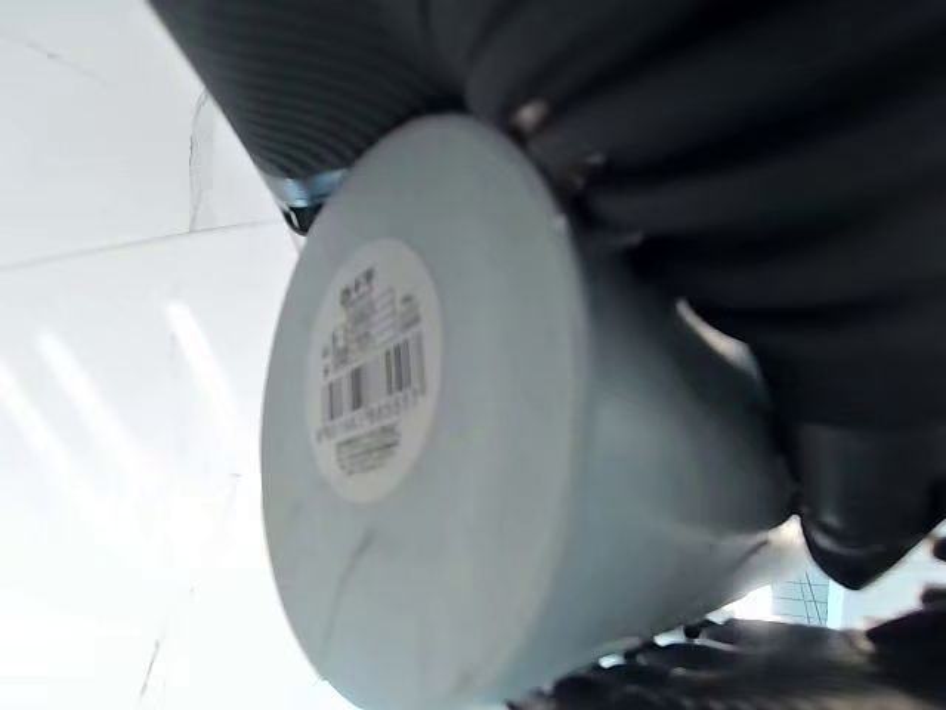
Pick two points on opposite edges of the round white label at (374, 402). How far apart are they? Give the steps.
Actual span: about 4.4 cm
Edge pixels: (372, 501), (379, 242)
Apparent span = sqrt((379 - 372)^2 + (501 - 242)^2) = 259 px
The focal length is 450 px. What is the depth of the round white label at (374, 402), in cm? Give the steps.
Depth = focal length * actual span / apparent span = 450 * 4.4 / 259 = 7.6 cm
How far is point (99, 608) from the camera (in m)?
0.579
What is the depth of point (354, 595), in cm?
7.6
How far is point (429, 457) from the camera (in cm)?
6.7
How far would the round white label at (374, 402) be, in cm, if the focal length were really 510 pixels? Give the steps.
Depth = focal length * actual span / apparent span = 510 * 4.4 / 259 = 8.7 cm
